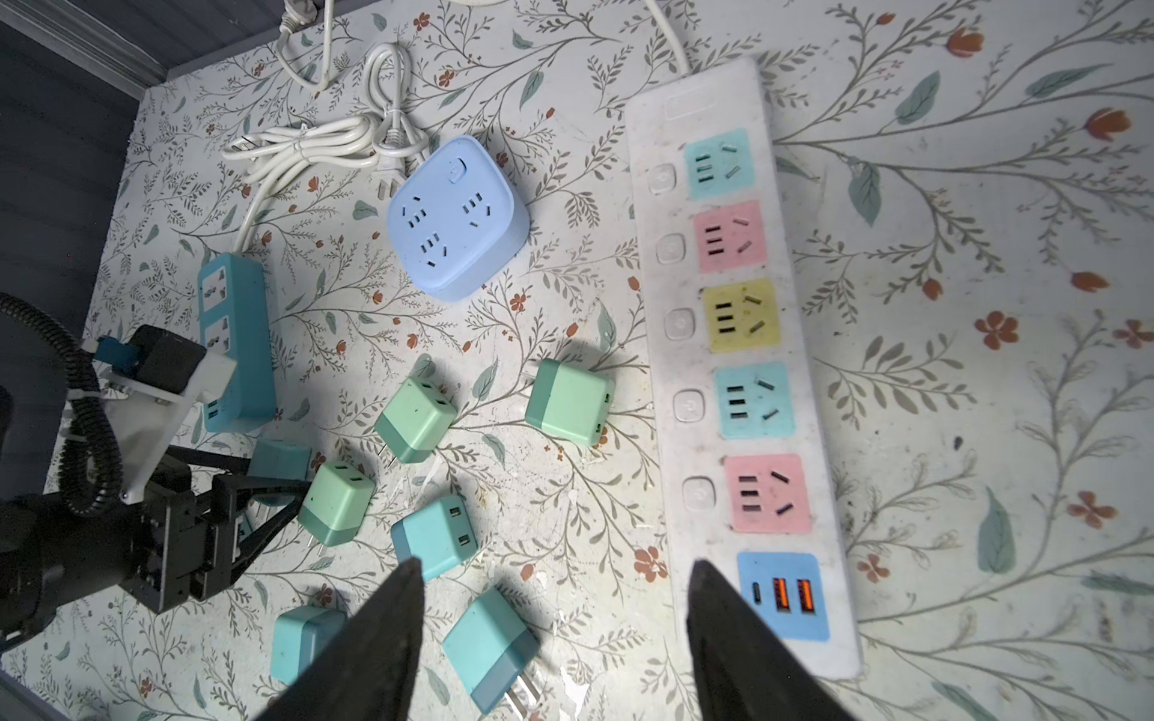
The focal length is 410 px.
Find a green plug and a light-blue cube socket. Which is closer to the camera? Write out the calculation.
Green plug: pixel (571, 396), depth ≈ 24.4 cm
Light-blue cube socket: pixel (458, 216), depth ≈ 29.3 cm
Comparison: 24.4 < 29.3
Answer: green plug
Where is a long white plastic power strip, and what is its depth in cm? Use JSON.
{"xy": [751, 509], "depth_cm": 19.7}
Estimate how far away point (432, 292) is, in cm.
29.8
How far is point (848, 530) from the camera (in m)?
0.206
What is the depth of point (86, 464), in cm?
22.1
